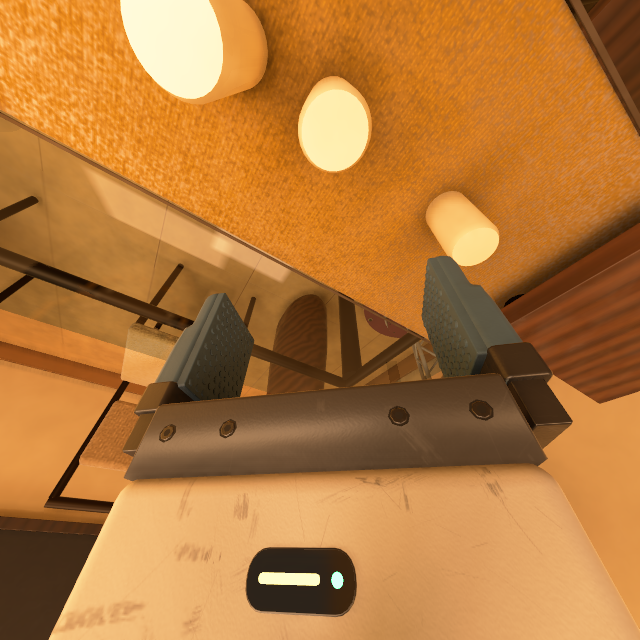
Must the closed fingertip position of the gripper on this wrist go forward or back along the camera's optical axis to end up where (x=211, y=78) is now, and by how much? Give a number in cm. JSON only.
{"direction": "forward", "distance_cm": 2.2}

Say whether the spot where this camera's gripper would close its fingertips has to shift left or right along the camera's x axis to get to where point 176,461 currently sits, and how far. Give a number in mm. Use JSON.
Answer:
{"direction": "left", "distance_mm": 39}

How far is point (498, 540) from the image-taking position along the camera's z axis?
0.041m

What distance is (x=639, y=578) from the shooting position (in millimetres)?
745

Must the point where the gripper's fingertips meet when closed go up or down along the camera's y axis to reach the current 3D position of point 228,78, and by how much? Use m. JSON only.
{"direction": "up", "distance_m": 0.143}

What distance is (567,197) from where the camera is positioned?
0.325 metres

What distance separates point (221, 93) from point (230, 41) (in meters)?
0.026

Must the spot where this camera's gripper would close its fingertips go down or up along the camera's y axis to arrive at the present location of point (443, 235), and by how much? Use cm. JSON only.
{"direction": "up", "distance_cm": 8.9}

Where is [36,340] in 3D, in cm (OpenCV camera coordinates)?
(-200.9, 14.5, 180.3)

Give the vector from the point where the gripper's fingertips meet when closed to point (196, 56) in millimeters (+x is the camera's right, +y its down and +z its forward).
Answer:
(-75, -145, 16)

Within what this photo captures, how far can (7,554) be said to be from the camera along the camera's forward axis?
1.307m

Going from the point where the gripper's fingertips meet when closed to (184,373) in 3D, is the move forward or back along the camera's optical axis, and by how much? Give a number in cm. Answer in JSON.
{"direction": "back", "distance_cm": 3.8}

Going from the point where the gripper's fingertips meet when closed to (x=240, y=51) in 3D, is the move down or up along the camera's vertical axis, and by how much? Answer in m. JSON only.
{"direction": "up", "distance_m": 0.165}

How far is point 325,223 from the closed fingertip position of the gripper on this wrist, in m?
0.257

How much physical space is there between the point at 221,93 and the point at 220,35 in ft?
0.090

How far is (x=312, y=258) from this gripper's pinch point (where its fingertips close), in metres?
0.278

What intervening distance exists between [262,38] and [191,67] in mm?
119

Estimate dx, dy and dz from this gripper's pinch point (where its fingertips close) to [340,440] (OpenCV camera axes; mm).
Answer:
(1, 35, -73)

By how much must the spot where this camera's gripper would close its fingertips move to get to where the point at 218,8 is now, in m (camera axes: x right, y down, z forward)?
(-0.059, -0.160, 0.006)

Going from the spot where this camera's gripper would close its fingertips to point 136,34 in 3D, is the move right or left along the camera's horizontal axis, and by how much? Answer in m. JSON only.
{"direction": "left", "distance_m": 0.106}
